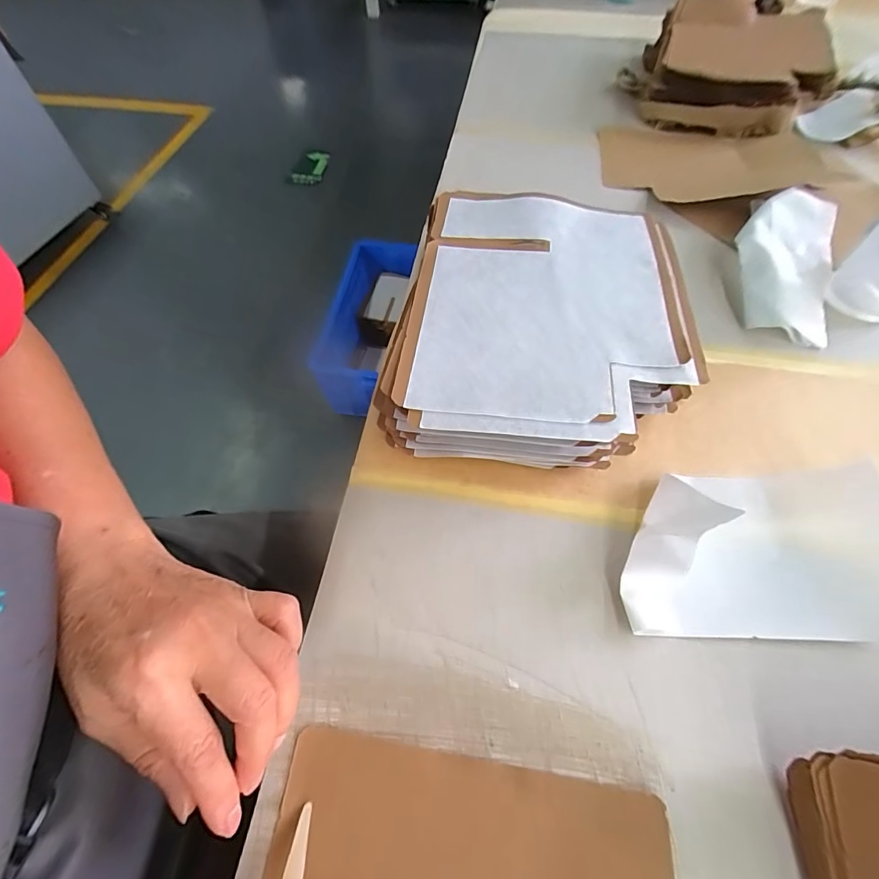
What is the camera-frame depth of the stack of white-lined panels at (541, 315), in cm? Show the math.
Edges: (379, 373), (706, 371)
Actual size across the view ≈ 26.7 cm
Size in the image = √((706 - 379)² + (373 - 371)²) = 327 px
Focal length ≈ 450 px
Depth = focal length × actual size / size in the image = 450 × 26.7 / 327 = 36.7 cm
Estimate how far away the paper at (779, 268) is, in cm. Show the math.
Edges: (803, 190), (793, 342)
Actual size across the view ≈ 14.6 cm
Size in the image = √((803 - 793)² + (342 - 190)²) = 152 px
Depth = focal length × actual size / size in the image = 450 × 14.6 / 152 = 43.2 cm
